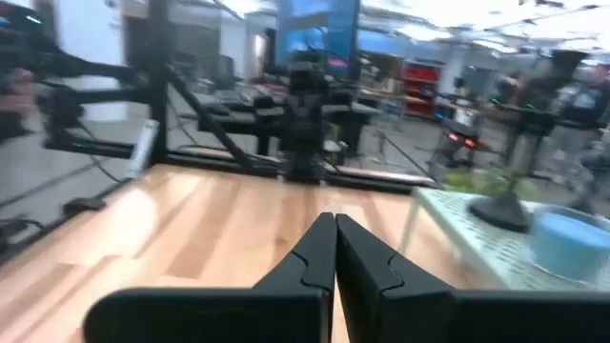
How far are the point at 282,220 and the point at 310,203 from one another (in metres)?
0.107

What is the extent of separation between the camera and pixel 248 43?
4.358 metres

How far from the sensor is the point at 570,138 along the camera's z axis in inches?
161.83

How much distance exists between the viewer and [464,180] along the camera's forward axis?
1.749 feet

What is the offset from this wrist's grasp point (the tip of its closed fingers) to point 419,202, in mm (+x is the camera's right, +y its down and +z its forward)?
(125, 17, 260)

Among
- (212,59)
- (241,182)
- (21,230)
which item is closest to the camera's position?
(21,230)

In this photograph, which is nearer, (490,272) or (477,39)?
(490,272)

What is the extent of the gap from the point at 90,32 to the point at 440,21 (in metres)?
4.567

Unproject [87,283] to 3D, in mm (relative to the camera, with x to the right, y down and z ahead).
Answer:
(-254, 128, 357)

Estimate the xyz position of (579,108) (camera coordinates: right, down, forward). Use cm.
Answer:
(352.4, -83.3, 395.8)

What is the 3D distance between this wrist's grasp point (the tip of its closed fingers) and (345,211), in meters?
0.550

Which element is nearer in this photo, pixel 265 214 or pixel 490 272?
pixel 490 272

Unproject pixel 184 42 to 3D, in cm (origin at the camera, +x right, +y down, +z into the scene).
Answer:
(-173.3, -186.2, 440.5)

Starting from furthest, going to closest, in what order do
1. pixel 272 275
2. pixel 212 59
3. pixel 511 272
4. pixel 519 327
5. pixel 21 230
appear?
1. pixel 212 59
2. pixel 21 230
3. pixel 511 272
4. pixel 272 275
5. pixel 519 327

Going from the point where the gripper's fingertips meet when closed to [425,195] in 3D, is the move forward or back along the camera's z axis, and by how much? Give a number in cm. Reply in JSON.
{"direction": "forward", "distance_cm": 25.4}

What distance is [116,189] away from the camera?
1.949 ft

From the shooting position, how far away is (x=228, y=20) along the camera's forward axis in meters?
4.294

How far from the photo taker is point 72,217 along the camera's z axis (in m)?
0.480

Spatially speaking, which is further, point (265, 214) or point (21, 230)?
point (265, 214)

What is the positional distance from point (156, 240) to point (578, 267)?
0.480 meters

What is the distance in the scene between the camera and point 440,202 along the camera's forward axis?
0.350 meters

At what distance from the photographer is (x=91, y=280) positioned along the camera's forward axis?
36.3 centimetres

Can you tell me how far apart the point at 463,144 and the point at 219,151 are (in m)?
3.603

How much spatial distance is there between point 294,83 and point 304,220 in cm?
26.3

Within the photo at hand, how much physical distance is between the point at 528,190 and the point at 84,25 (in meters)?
4.124

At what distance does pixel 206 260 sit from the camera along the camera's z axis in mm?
431

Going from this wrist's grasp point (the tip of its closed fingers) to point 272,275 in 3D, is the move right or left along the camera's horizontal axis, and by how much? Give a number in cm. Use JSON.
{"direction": "left", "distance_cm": 1.8}
